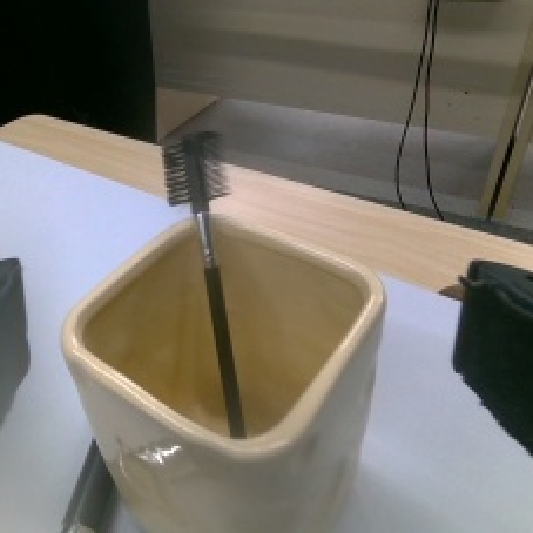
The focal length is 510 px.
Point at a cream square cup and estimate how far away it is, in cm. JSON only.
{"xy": [203, 480], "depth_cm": 13.4}
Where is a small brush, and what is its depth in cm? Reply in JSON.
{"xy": [193, 167], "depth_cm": 18.4}
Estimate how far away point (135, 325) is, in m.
0.187
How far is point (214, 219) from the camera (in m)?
0.192
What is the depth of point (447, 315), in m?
0.284
